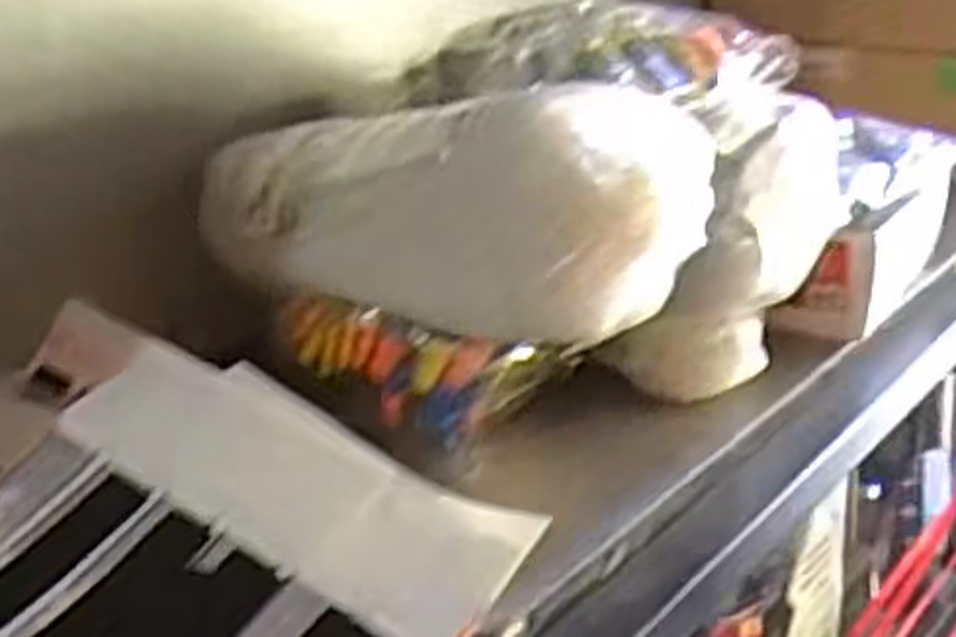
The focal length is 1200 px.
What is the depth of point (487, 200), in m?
0.539
